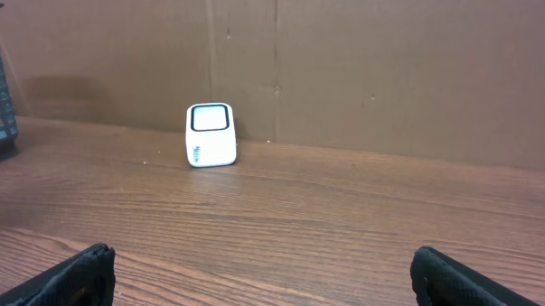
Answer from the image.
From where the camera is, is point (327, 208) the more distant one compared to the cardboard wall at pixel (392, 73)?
nope

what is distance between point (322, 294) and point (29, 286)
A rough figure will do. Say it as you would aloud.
two hundred eighty-four millimetres

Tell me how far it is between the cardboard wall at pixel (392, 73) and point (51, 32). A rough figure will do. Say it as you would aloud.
seven hundred eighty-nine millimetres

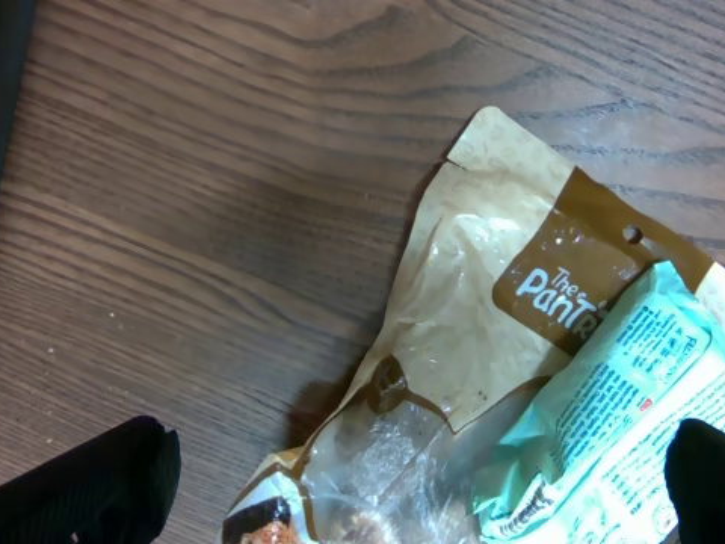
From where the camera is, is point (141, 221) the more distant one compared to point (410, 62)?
yep

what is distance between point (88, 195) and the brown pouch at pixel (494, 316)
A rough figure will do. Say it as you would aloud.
one hundred seventy-nine millimetres

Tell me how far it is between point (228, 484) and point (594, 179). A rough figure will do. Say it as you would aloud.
two hundred eighteen millimetres

